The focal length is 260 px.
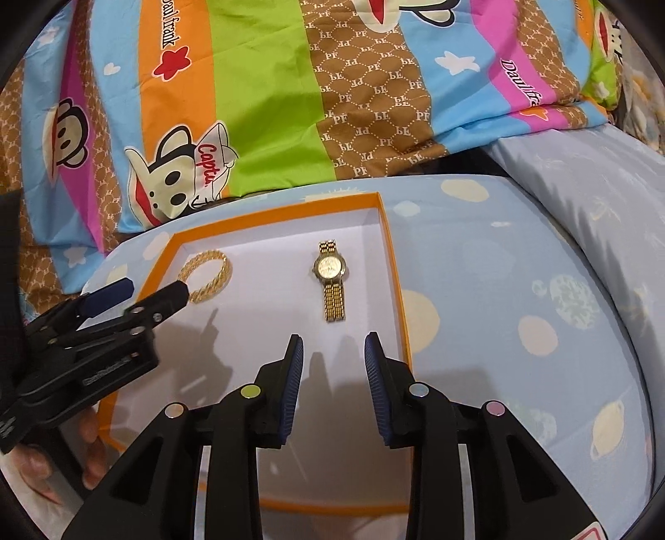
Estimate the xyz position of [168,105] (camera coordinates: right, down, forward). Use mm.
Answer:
(-251, -262, 260)

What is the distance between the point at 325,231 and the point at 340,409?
142 millimetres

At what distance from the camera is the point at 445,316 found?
0.147m

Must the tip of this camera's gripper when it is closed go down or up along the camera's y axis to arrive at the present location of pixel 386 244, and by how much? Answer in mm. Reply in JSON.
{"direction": "up", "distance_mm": 62}

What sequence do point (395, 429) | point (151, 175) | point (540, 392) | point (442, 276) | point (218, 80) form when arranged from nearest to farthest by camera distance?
point (395, 429) → point (540, 392) → point (442, 276) → point (218, 80) → point (151, 175)

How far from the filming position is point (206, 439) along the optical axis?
0.203 feet

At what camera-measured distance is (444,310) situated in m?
0.150

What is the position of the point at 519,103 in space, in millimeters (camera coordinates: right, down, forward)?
(267, -255, 231)

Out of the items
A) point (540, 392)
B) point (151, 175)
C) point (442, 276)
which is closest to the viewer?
point (540, 392)

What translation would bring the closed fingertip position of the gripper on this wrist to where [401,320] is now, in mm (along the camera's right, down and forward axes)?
(37, -14, 11)

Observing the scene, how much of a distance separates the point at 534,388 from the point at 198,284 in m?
0.264

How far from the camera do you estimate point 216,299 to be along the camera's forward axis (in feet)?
0.634

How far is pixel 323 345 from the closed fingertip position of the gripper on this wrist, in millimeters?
24

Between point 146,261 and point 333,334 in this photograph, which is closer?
point 333,334

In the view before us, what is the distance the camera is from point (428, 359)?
13.2 centimetres

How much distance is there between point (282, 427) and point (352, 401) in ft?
0.219

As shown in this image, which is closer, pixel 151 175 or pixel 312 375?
pixel 312 375

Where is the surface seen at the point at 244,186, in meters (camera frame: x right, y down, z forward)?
(-0.122, -0.126, 0.319)

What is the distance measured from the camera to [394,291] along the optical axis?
0.165 metres

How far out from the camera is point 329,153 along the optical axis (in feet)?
0.941

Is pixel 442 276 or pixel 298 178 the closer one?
pixel 442 276

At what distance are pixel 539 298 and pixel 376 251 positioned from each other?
12.8 centimetres

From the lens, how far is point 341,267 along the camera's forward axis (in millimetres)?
175

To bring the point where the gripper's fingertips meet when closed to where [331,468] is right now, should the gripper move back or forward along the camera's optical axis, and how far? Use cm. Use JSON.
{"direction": "back", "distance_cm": 2.6}

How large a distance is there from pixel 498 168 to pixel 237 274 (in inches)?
12.61

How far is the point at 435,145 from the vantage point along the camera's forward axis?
26.2 cm

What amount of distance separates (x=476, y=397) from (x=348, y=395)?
70 millimetres
